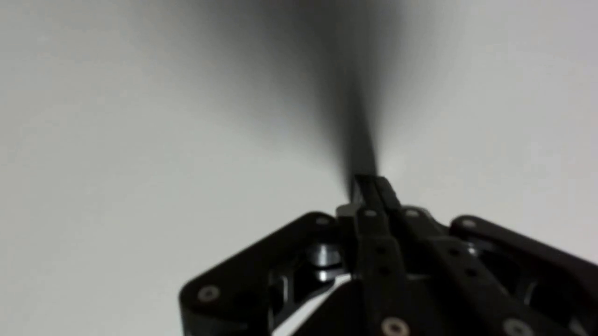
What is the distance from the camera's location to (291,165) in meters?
0.182

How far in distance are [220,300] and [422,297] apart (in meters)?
0.050

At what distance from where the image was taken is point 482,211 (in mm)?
204

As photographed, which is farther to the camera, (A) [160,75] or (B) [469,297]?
(A) [160,75]

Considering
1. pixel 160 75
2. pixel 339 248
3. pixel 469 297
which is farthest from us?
pixel 160 75

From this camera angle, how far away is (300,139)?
0.578 ft

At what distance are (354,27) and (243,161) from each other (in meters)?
0.084

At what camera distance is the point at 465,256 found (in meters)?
0.095

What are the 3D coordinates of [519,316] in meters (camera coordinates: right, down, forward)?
(0.046, 0.031, 0.072)

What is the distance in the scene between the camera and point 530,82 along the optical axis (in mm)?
166

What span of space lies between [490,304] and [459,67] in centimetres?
12.0

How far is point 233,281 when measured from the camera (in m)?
0.090

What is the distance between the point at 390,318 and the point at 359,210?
0.060 m

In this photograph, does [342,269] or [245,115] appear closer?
[342,269]

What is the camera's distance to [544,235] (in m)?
0.214

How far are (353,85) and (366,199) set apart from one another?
0.057 m

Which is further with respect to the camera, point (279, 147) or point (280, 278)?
point (279, 147)

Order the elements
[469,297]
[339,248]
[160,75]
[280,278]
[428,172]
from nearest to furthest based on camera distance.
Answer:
[469,297]
[280,278]
[339,248]
[160,75]
[428,172]

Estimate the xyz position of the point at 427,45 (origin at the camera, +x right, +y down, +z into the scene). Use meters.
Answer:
(0.057, -0.056, 0.155)

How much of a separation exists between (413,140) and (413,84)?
3.0 centimetres

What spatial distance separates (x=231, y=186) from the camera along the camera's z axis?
185mm

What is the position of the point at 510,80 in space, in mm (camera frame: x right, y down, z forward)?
(101, -43, 165)

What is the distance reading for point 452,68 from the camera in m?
0.161
